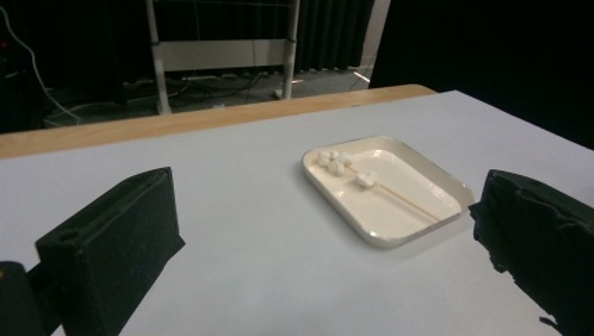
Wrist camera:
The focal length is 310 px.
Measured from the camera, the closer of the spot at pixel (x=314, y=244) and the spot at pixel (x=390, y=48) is the spot at pixel (x=314, y=244).
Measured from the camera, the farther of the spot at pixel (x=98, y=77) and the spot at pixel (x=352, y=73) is the spot at pixel (x=352, y=73).
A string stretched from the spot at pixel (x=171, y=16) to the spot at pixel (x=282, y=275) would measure 1.81 m.
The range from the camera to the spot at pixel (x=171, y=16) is 1.65 m.
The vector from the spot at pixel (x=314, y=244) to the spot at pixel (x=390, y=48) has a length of 1.31 m.
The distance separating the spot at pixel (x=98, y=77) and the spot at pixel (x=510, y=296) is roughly 1.74 m.
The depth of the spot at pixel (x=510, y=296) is 0.25 m.
